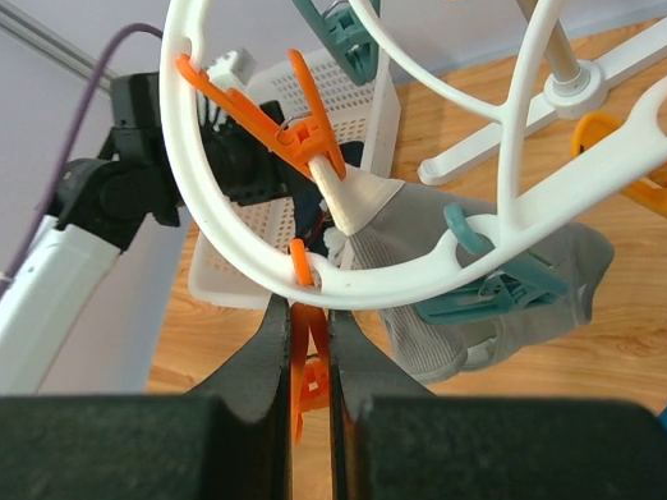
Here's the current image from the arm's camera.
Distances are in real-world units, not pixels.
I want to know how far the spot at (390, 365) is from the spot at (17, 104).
32.7 in
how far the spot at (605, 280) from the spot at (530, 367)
4.1 in
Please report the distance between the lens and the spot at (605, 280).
18.0 in
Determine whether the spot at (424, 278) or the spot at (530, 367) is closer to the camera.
the spot at (424, 278)
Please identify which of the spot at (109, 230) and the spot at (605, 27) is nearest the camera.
the spot at (109, 230)
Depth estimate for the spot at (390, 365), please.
3.7 in
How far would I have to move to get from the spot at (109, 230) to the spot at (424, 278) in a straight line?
13.2 in
